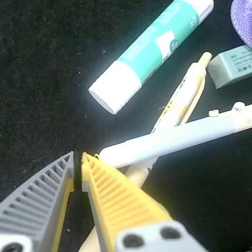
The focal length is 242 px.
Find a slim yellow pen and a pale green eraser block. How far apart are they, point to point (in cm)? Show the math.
Slim yellow pen: at (184, 92), depth ≈ 13.4 cm
Pale green eraser block: at (240, 65), depth ≈ 13.1 cm
Gap in the image plane ≈ 3.2 cm
Depth gap = 13.4 − 13.1 = 0.3 cm
Distance = √(gap in the image plane² + depth gap²) = √(3.2² + 0.3²) = 3.2 cm
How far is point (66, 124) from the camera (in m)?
0.138
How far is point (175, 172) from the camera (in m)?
0.137
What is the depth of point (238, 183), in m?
0.138
